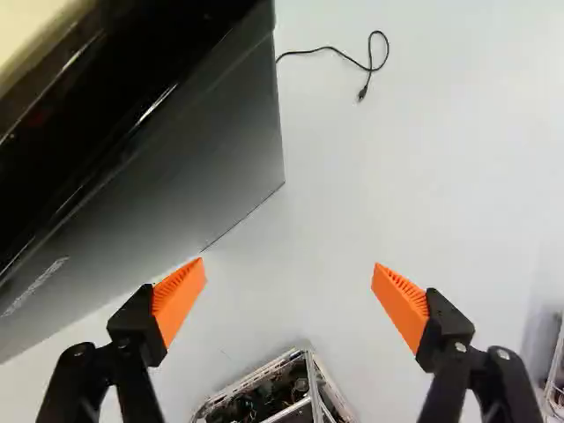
Compute the depth of the spot at pixel <389, 224> in camera coordinates. (Unit: inches) Digits only.
36.0
how far is the spot at pixel <369, 94> from the spot at pixel <411, 211> in real life
(Unit: inches) Digits only.
20.6
Where along the depth axis is the spot at pixel <446, 173>, counting from the camera (inches)? Digits only.
35.5
Depth to the spot at pixel <453, 115>, please. (Unit: inches) Digits only.
34.7
Distance of the spot at pixel <369, 94> from the lens (inches)? Digits only.
34.5
From where this photo was taken, how far away is the spot at pixel <495, 202> (inches)? Digits only.
36.0
